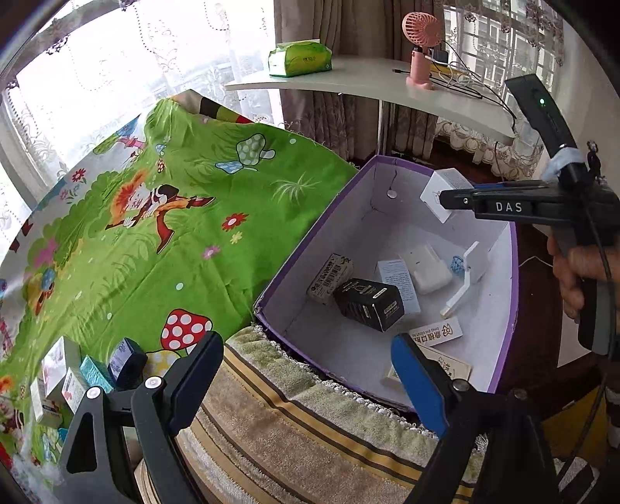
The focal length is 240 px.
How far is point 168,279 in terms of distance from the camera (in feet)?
0.837

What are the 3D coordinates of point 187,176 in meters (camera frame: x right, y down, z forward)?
(-0.195, -0.152, 0.341)

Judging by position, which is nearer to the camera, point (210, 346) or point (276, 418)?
point (210, 346)

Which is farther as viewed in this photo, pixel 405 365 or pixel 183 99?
pixel 183 99

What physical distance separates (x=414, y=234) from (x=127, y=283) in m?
0.456

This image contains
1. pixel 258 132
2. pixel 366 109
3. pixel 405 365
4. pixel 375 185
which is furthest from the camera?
pixel 366 109

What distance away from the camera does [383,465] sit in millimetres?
89

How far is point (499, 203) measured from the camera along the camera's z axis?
0.115 meters

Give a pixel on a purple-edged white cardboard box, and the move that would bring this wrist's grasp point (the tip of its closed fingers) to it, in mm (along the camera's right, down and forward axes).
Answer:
(324, 219), offset (23, -92, 146)

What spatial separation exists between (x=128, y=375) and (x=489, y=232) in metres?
0.520

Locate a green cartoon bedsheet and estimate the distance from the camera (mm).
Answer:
(154, 216), 330 mm

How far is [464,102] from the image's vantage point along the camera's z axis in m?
0.311

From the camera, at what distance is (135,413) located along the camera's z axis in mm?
49

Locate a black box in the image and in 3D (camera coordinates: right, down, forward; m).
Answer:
[368,304], at (0.067, 0.039, 0.246)

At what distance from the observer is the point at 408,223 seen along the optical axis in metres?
0.397

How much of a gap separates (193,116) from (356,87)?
0.294 meters

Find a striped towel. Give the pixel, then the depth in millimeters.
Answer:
[310,418], 120 millimeters

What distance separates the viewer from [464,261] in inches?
11.73

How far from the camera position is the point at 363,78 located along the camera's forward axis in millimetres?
378

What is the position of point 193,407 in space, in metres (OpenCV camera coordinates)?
(-0.042, 0.052, 0.071)

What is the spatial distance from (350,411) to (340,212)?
0.787 feet
